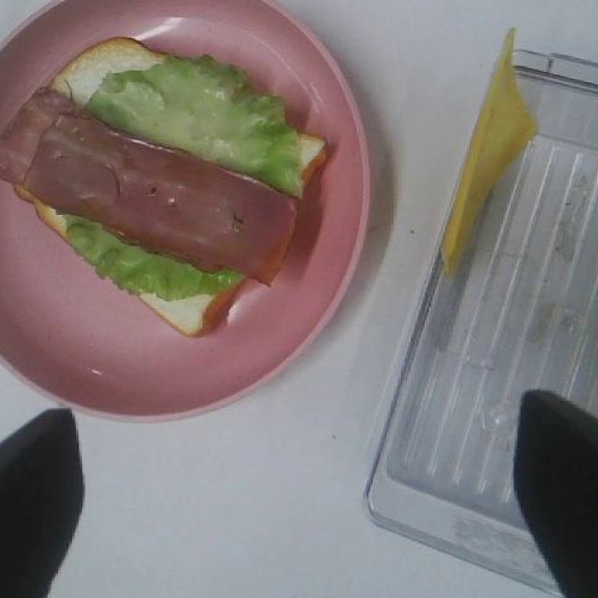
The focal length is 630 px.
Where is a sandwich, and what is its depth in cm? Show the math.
Position in the image: (168, 170)
Edge pixels: (85, 258), (251, 84)
Apparent size = √((251 − 85)² + (258 − 84)²) = 240 px
True size ≈ 11.1 cm
Depth = focal length × true size / apparent size = 630 × 11.1 / 240 = 29.1 cm
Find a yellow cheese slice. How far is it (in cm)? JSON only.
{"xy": [506, 125], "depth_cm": 26.4}
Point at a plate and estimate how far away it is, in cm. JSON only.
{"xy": [76, 338], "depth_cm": 31.1}
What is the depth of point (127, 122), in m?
0.296
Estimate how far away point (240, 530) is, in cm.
29.6
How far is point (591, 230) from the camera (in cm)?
28.8
